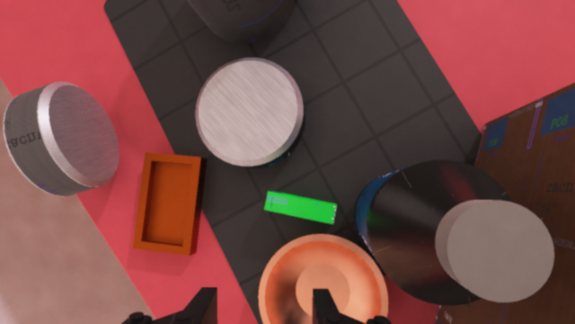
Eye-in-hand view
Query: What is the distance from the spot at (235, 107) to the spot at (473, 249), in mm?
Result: 201
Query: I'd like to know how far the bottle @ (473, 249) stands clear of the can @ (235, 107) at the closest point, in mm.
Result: 64
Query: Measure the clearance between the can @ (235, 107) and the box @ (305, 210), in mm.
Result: 21
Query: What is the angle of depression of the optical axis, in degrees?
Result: 81
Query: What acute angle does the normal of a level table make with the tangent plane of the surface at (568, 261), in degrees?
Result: 0
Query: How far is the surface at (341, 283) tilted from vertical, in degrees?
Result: 90
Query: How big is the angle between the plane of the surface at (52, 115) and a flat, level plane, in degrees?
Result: 88
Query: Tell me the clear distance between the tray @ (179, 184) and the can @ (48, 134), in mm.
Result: 23
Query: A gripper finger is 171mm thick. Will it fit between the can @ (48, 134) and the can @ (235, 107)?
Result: no
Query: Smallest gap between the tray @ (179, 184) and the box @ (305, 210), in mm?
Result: 60
